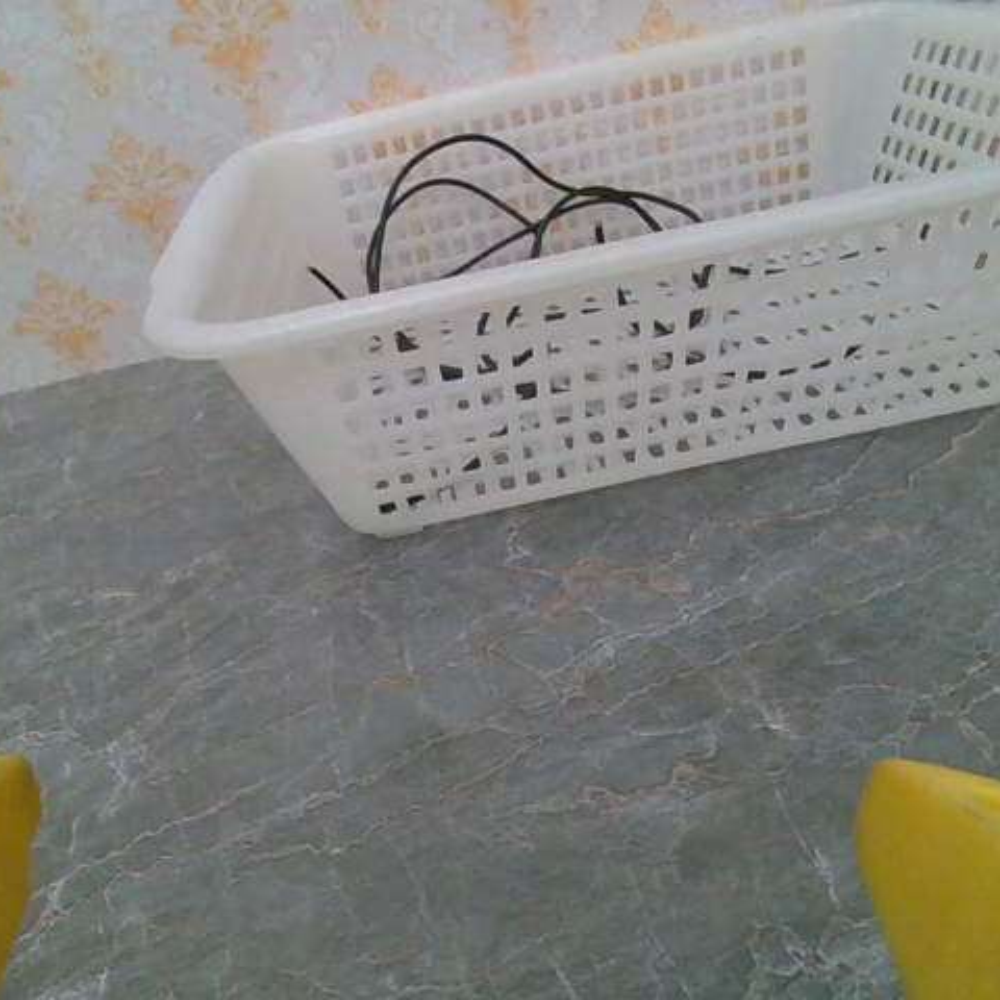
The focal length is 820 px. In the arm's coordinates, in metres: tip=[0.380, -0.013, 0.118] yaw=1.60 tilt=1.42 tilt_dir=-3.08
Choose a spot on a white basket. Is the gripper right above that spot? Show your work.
White basket: at (894, 161)
Going straight down, the gripper lands: below the picture
Error right in the picture ≈ 0.215 m
Error up in the picture ≈ 0.364 m
Picture right, in the arm's axes = (cos(yaw), sin(yaw)) = (cos(1.60), sin(1.60)) = (-0.029, 1.000)
Picture up, in the arm's axes = (-sin(yaw), cos(yaw)) = (-1.000, -0.029)
Move = error right · picture right + error up · picture up = 0.215 · (-0.029, 1.000) + 0.364 · (-1.000, -0.029) = (-0.370, 0.204) m
New position = tip + move = (0.380, -0.013) + (-0.370, 0.204) = (0.010, 0.191) m
Length of the move = √((-0.370)² + 0.204²) = 0.423 m
Lined up (within 0.02 m)? 0.423 ≥ 0.02, so no
